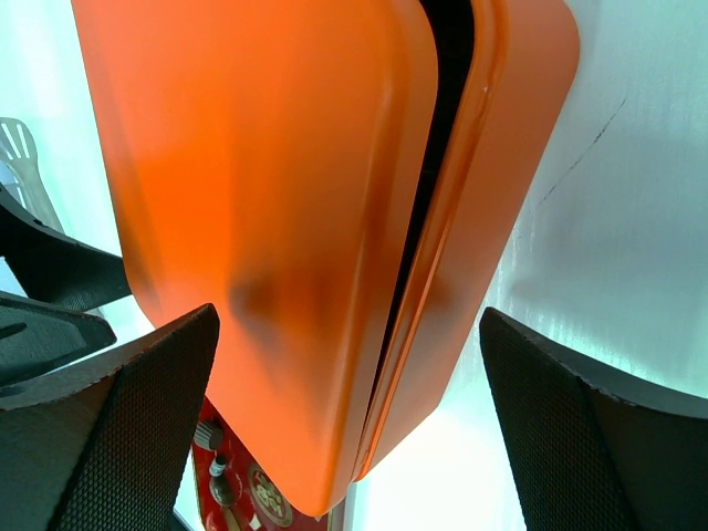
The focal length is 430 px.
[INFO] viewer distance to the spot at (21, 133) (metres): 0.509
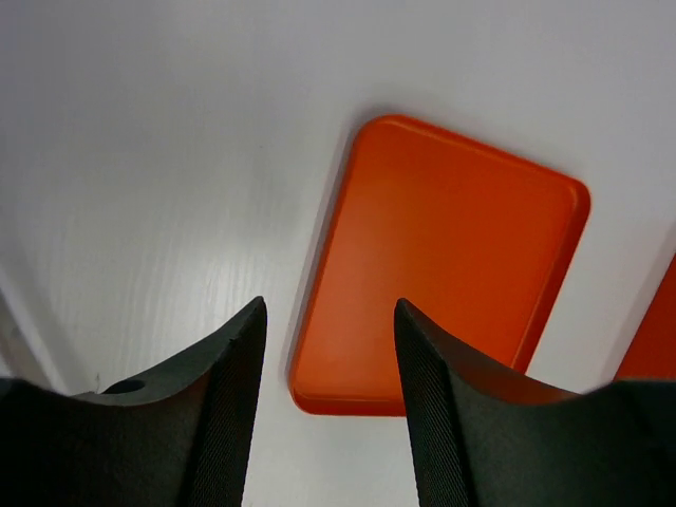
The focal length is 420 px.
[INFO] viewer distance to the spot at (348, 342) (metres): 0.285
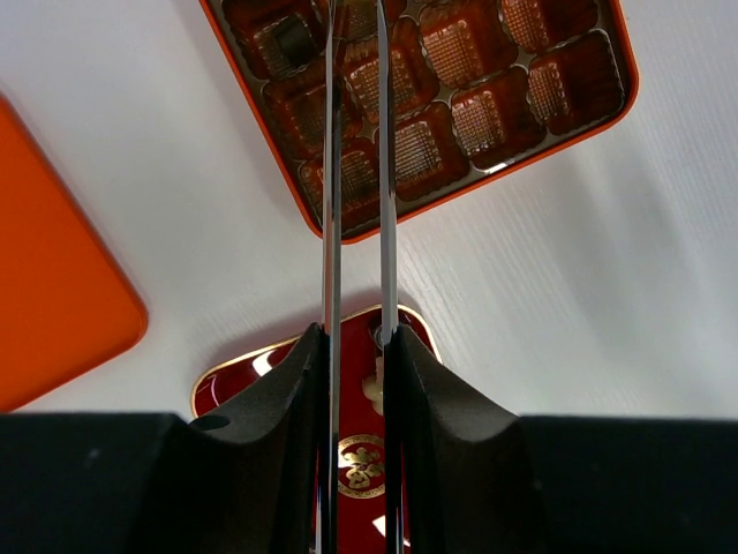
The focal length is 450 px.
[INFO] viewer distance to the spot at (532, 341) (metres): 0.319
